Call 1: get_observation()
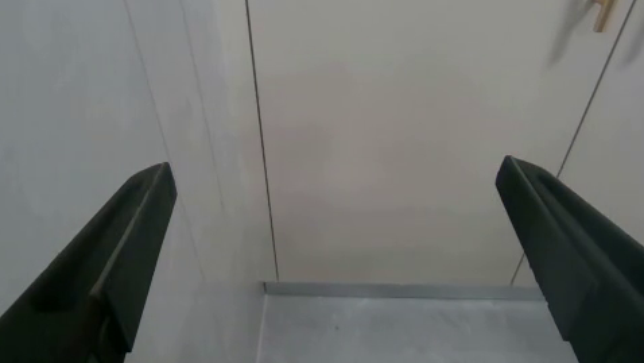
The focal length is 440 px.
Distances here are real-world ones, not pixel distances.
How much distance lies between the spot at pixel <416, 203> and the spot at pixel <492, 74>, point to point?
19.8 centimetres
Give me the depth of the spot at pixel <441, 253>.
69.2 centimetres
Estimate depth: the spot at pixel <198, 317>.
40.3 centimetres
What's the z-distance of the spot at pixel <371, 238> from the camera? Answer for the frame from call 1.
66.6 centimetres
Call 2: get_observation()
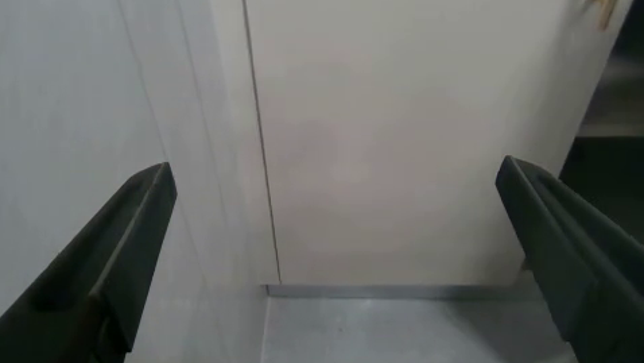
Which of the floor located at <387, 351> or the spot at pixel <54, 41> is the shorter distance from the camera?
the spot at pixel <54, 41>
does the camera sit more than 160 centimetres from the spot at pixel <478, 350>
no
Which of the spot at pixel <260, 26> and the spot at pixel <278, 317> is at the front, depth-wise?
the spot at pixel <260, 26>
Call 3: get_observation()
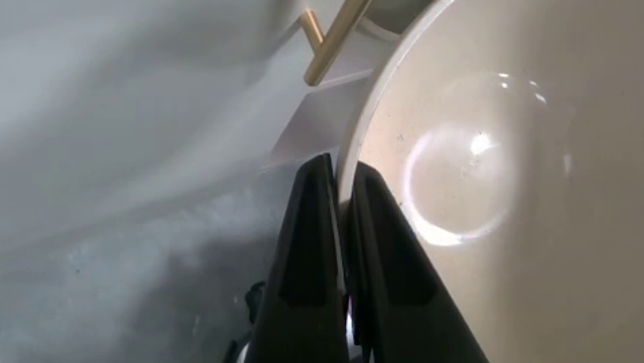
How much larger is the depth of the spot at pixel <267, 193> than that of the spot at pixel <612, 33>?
65.7 centimetres
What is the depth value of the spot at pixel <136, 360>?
69.0 centimetres
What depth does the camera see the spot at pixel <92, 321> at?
67.3 centimetres
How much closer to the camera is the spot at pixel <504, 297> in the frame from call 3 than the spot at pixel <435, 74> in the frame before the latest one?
31.9 centimetres
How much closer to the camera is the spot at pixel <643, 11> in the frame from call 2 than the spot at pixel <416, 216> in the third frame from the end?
17.0 centimetres
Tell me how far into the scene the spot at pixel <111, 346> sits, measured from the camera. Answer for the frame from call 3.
67.9 centimetres
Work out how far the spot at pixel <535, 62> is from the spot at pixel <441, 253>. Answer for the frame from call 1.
31.8 centimetres
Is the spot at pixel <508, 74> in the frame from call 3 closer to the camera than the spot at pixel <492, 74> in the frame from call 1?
yes
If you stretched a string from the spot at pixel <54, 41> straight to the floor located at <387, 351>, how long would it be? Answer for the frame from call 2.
68.6 centimetres
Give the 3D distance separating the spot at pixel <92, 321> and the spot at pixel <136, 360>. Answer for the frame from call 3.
9.5 centimetres
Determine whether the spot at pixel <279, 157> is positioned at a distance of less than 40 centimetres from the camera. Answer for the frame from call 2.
no
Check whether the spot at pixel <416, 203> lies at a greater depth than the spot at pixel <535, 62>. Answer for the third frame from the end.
yes
